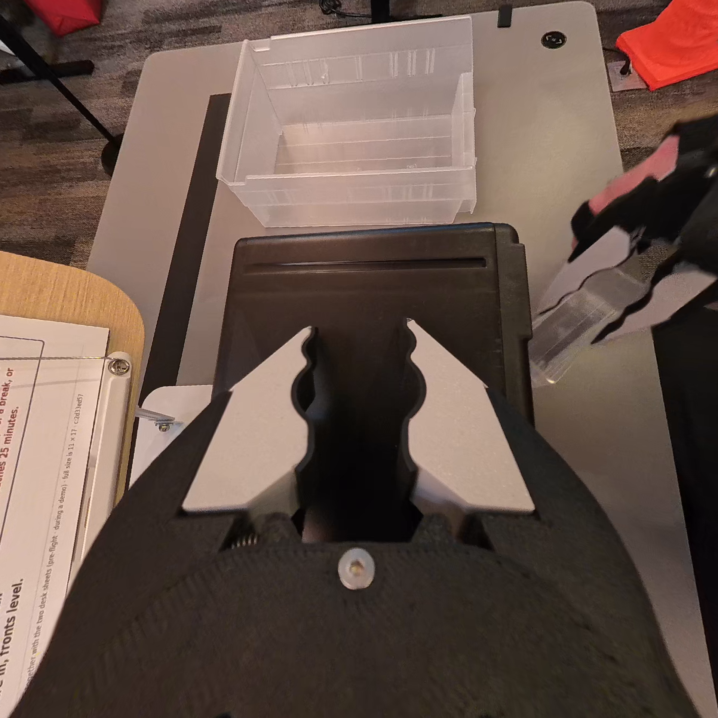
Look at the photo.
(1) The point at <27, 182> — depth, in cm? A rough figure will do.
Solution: 148cm
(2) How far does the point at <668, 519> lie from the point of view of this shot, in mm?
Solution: 298mm
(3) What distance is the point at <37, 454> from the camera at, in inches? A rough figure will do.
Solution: 7in
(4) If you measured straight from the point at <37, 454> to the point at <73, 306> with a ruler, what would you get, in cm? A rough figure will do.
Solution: 10cm
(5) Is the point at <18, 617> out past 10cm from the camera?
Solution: yes
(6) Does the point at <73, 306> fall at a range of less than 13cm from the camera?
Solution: no
